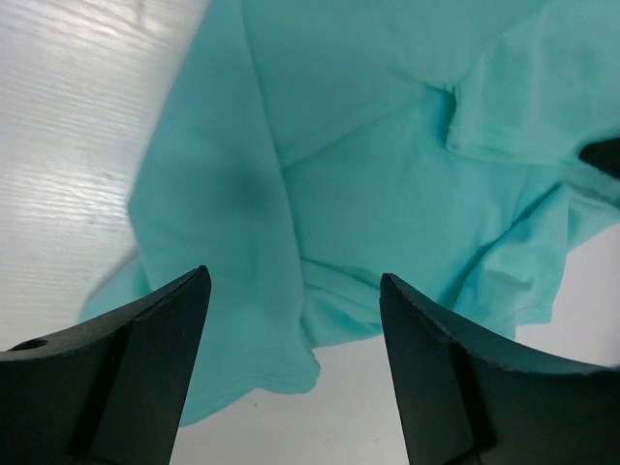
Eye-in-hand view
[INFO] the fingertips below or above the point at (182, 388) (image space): above
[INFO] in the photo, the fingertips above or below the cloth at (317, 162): below
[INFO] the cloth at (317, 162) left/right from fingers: right: 0.4 inches
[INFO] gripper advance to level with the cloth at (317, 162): 4.3 inches
